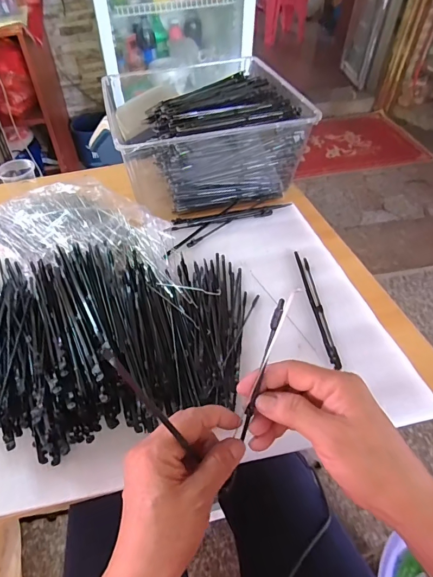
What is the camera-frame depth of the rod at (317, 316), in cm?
46.5
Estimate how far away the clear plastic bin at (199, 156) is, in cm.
64.4
